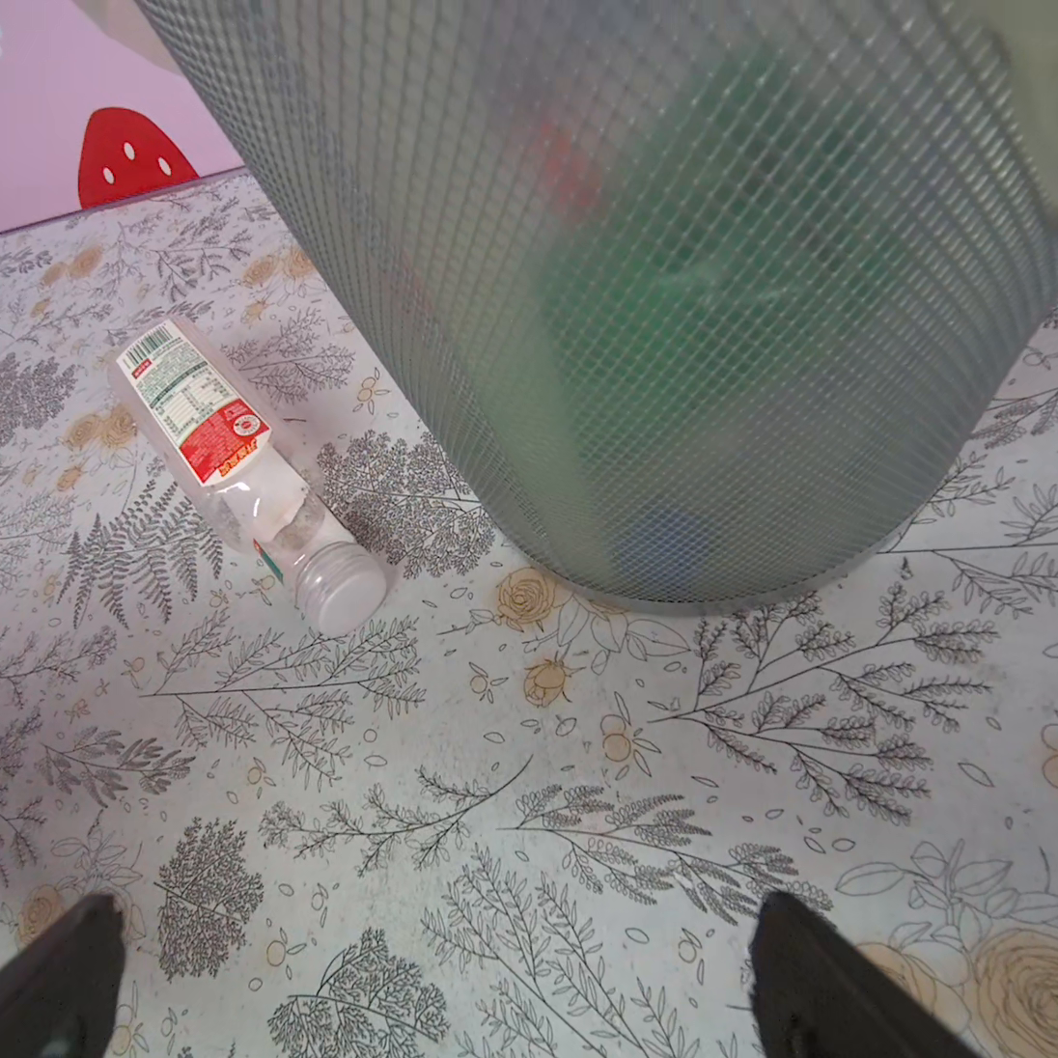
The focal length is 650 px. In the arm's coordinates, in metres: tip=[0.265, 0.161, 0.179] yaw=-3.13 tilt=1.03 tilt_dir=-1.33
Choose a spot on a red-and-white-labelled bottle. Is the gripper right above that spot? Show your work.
Red-and-white-labelled bottle: at (212, 442)
Spot straight below the gripper: (600, 949)
Offset right in the image ≈ -0.154 m
Offset up in the image ≈ 0.209 m
Image right, in the arm's axes = (cos(yaw), sin(yaw)) = (cos(-3.13), sin(-3.13)) = (-1.000, -0.012)
Image up, in the arm's axes = (-sin(yaw), cos(yaw)) = (0.012, -1.000)
Move = offset right · image right + offset up · image up = -0.154 · (-1.000, -0.012) + 0.209 · (0.012, -1.000) = (0.157, -0.207) m
Target = tip + move = (0.265, 0.161) + (0.157, -0.207) = (0.422, -0.046) m
Distance to move = √(0.157² + (-0.207)²) = 0.260 m
Lined up (within 0.02 m)? 0.260 ≥ 0.02, so no
